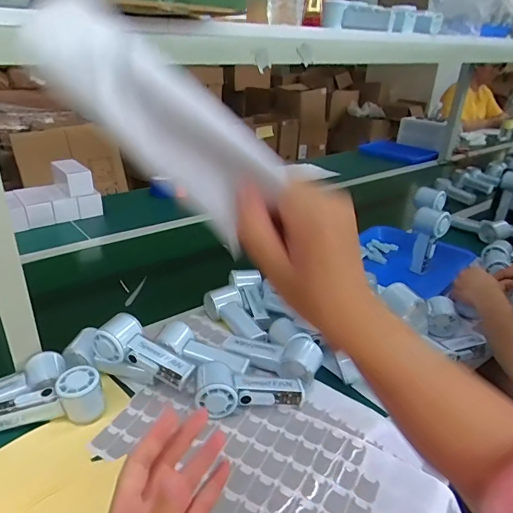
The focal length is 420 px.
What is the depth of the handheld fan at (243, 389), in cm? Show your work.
Endpoints: (195, 392), (305, 392)
Actual span: about 15.7 cm
Span in pixels = 305 - 195 = 110 px
Depth = focal length * actual span / span in pixels = 420 * 15.7 / 110 = 59.9 cm
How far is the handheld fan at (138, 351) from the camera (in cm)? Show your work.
Endpoints: (96, 330), (194, 371)
Actual span: about 15.6 cm
Span in pixels = sqrt((194 - 96)^2 + (371 - 330)^2) = 106 px
Depth = focal length * actual span / span in pixels = 420 * 15.6 / 106 = 61.8 cm
